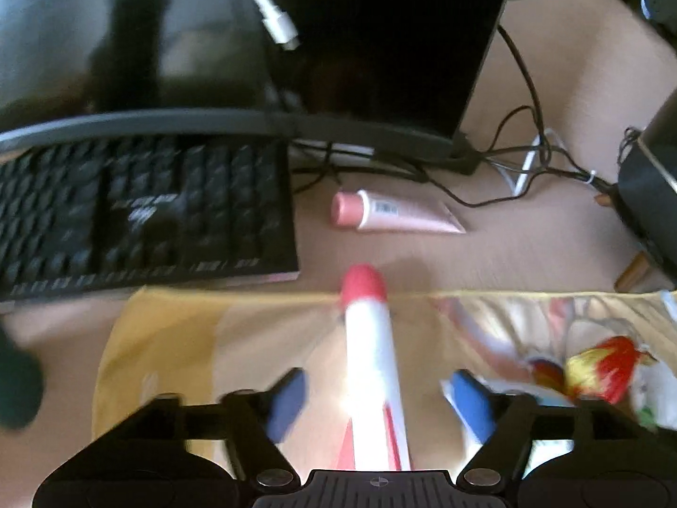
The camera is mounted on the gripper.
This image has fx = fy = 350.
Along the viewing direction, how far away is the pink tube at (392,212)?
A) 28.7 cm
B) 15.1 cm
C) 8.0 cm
A
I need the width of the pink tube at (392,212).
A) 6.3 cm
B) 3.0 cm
B
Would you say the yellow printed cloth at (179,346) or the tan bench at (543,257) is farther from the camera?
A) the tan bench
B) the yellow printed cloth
A
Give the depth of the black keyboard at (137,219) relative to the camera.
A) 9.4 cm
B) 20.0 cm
B
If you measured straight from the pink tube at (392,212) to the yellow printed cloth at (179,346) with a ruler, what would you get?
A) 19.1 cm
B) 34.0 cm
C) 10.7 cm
A
